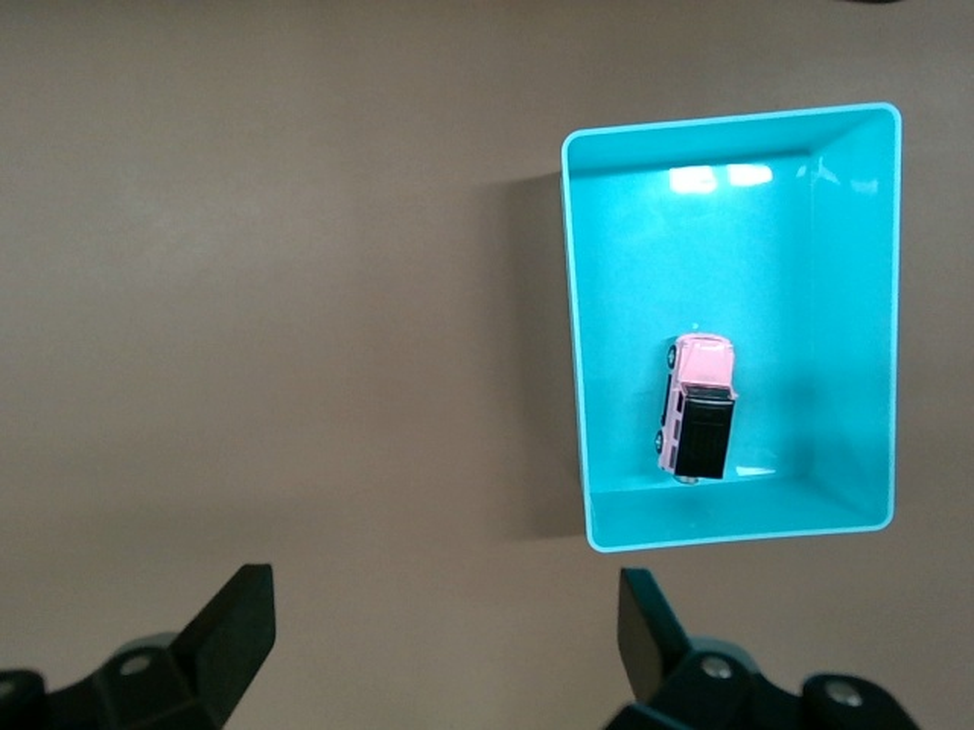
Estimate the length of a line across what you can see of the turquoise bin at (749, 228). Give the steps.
Actual span ~ 31.4 cm
Edges: (728, 117), (756, 538)
Span in pixels = sqrt((756 - 728)**2 + (538 - 117)**2) = 422 px
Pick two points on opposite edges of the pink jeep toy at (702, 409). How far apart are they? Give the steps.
Actual span ~ 5.4 cm
Edges: (665, 404), (730, 413)
Span in pixels = sqrt((730 - 665)**2 + (413 - 404)**2) = 66 px
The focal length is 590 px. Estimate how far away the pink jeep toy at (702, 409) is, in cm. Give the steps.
Distance = focal length * actual span / span in pixels = 590 * 5.4 / 66 = 48.3 cm
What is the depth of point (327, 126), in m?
0.512
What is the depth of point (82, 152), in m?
0.517
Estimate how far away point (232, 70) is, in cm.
50.5
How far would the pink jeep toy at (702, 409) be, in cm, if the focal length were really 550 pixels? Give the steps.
Distance = focal length * actual span / span in pixels = 550 * 5.4 / 66 = 45.0 cm
